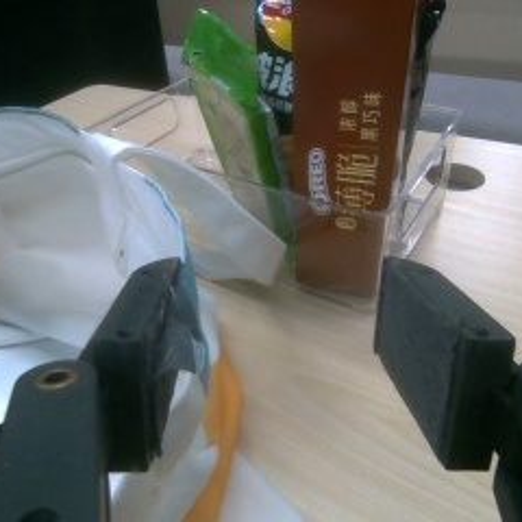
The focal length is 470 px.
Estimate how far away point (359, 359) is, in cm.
27.4
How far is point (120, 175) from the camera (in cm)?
19.4
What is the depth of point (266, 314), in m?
0.310
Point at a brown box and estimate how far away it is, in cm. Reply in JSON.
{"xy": [353, 35], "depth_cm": 20.9}
